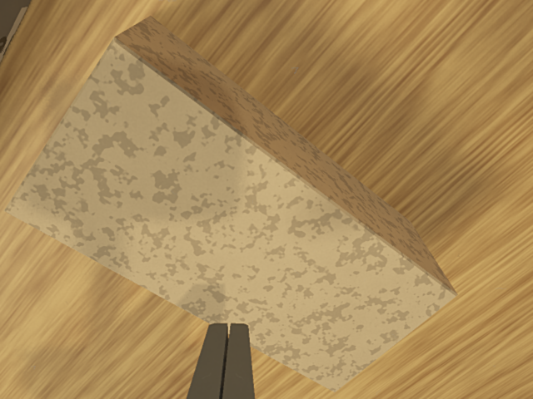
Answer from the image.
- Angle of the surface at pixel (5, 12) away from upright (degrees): 0 deg
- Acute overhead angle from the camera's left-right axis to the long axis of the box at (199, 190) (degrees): 39 deg
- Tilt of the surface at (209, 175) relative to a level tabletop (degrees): 0 deg
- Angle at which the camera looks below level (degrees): 62 deg
